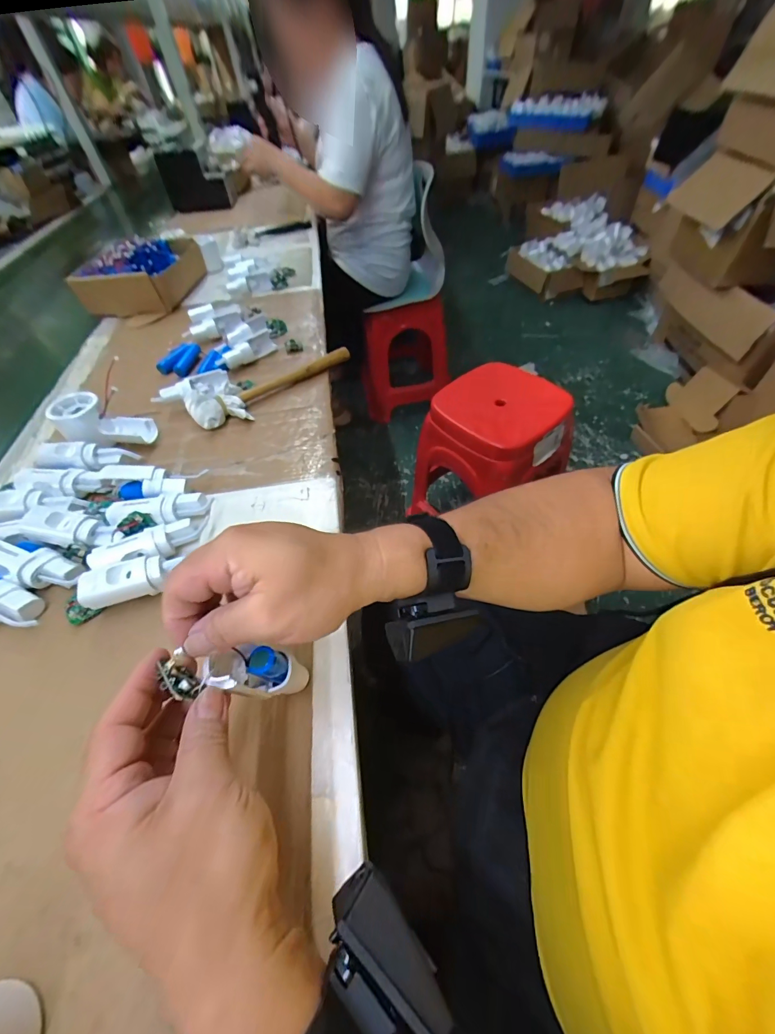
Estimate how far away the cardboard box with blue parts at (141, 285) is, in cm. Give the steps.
Endpoints: (77, 298), (206, 265)
Real span ≈ 27.3 cm
Span in pixels = sqrt((206 - 77)^2 + (298 - 265)^2) = 133 px
Focal length ≈ 380 px
Distance from the camera = focal length * real span / span in pixels = 380 * 27.3 / 133 = 78.0 cm
